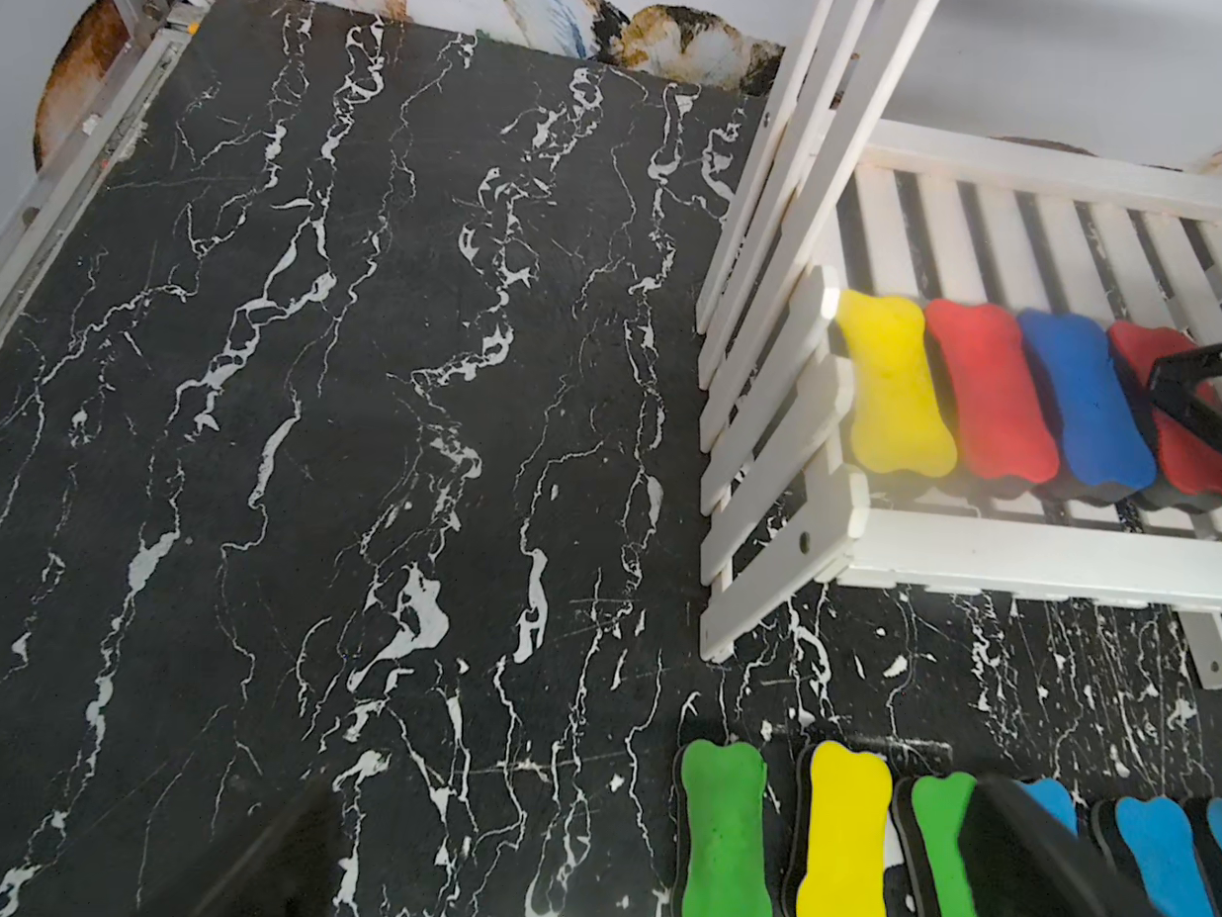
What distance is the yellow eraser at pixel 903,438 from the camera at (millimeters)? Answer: The yellow eraser at pixel 903,438 sits about 221mm away.
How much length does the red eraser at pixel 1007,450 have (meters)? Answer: 0.069m, roughly.
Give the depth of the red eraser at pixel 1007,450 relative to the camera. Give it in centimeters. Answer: Roughly 22.5cm.
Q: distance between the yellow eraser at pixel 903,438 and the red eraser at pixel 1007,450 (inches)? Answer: Just about 1.5in.
